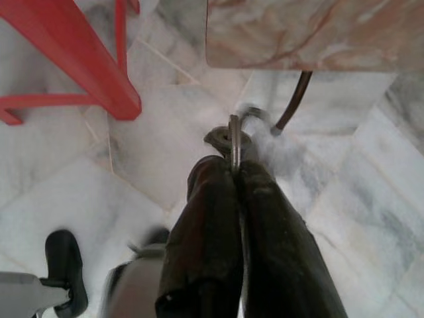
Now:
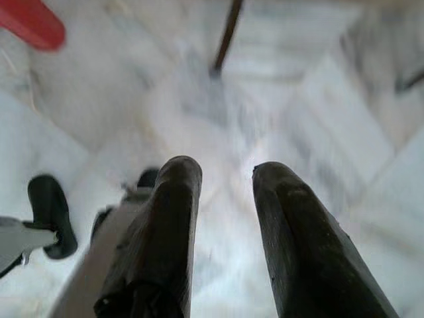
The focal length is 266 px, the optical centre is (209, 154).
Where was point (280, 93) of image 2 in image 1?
[337, 146]
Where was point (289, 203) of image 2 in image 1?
on the gripper
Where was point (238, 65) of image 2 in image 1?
[295, 123]
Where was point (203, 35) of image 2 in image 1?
[262, 98]
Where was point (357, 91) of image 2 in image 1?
[408, 139]
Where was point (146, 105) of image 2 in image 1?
hidden
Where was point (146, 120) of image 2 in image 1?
hidden
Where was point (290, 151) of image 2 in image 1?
[353, 200]
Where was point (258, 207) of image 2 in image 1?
on the gripper
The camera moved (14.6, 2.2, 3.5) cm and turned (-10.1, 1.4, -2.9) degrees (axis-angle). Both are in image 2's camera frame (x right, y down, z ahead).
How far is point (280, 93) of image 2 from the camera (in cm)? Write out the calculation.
Match in image 1: (337, 146)
Lens distortion: small
Corrected for the turn = (337, 146) rotated by (10.1, -1.4, 2.9) degrees = (333, 105)
Parallax in x = 333 - 280 = 53 px
Pixels from centre = 333 - 209 = 124 px
Depth = (focal length * move right - pixels from centre * move ahead) / parallax = (266 * 14.6 - 124 * 3.5) / 53 = (3883.6 - 434) / 53 = 3449.6 / 53 = 65.1 cm
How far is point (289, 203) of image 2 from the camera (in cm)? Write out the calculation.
Match in image 1: it moves with the camera, so can't triangulate
Estimated depth ≈ 6.7 cm
